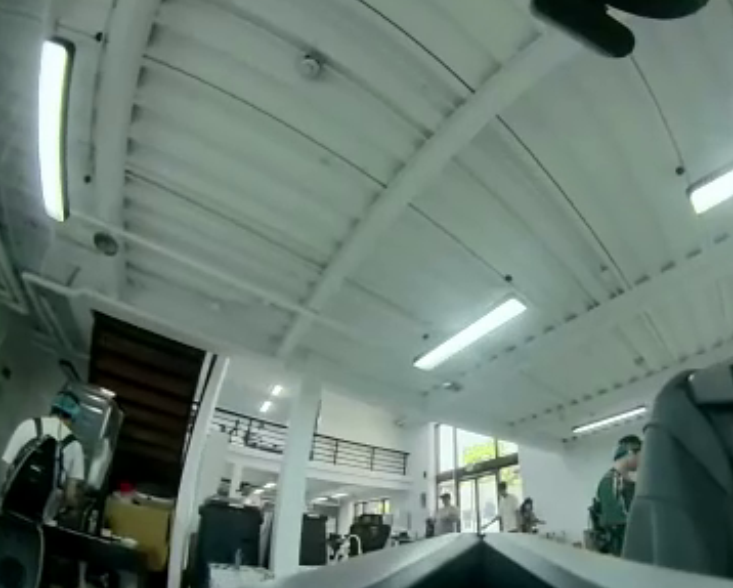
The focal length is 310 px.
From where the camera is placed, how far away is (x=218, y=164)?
1.964 m

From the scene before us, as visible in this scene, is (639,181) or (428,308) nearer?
(639,181)

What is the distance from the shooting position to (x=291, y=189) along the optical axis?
203.0cm

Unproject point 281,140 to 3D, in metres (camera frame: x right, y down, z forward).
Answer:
(-0.495, -0.852, 1.808)

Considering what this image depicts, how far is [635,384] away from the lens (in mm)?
2912

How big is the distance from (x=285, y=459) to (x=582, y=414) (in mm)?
3939

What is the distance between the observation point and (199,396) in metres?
3.432

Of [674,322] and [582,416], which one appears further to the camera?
[582,416]

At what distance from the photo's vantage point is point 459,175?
1.754 meters

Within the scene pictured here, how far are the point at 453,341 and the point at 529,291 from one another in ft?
2.419

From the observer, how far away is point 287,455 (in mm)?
2713

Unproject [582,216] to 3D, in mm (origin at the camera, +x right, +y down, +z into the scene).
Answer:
(1320, -581, 1707)

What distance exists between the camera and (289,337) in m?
2.875

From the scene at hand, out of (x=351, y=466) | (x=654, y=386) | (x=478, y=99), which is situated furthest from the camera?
(x=351, y=466)

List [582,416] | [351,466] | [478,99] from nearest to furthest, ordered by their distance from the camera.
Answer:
1. [478,99]
2. [582,416]
3. [351,466]

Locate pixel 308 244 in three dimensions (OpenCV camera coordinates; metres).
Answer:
(-0.411, -0.346, 2.333)

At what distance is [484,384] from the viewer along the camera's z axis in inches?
121.29

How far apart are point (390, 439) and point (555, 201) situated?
4818 mm

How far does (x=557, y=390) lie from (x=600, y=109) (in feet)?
11.001

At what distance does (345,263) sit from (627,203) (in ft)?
6.159

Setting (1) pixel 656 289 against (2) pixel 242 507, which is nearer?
(1) pixel 656 289

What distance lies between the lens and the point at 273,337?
3.246 metres

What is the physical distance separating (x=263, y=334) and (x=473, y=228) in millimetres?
2268
